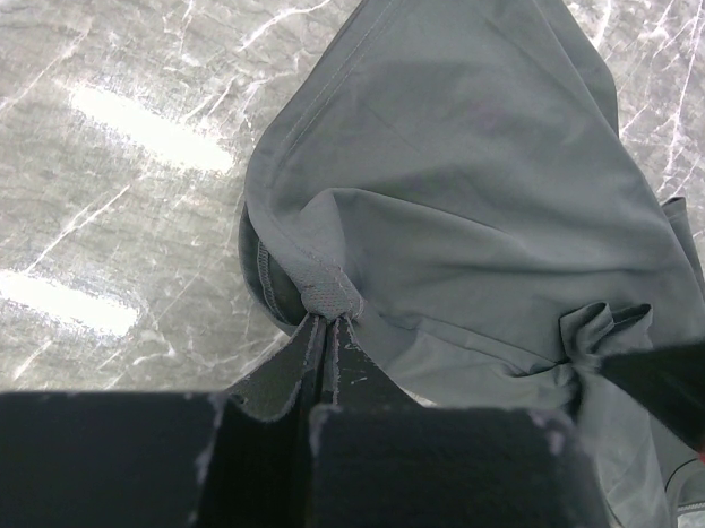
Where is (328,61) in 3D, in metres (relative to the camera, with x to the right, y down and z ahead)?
(-0.015, -0.131, 0.285)

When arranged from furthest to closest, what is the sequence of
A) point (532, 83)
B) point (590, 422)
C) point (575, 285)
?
point (590, 422), point (575, 285), point (532, 83)

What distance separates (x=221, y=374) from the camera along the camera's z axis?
0.925 ft

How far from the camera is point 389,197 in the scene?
306 mm

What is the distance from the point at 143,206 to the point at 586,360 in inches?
14.28

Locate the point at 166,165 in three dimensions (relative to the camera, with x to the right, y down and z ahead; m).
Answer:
(-0.110, -0.058, 0.260)

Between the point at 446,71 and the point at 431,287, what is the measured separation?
15.3 centimetres

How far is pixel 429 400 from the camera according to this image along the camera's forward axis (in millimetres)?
338

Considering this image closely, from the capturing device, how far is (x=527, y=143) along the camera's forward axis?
1.101ft

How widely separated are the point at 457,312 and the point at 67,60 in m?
0.296

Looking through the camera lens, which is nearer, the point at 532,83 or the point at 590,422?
the point at 532,83

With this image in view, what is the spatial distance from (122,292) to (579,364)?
35.8 centimetres

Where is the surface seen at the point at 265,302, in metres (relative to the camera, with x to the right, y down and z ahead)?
(-0.054, 0.024, 0.273)

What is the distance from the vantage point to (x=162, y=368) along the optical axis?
26.9 cm

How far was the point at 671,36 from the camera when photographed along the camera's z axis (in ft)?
1.275

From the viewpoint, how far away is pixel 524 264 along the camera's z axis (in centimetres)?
34.1

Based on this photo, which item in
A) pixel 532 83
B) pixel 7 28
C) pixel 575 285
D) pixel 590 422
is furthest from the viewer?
pixel 590 422

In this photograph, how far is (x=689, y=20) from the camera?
1.293 ft

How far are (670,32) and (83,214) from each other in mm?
485

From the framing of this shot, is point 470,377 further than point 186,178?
Yes

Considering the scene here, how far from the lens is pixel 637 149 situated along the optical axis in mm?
387

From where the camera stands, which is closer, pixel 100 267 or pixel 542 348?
pixel 100 267
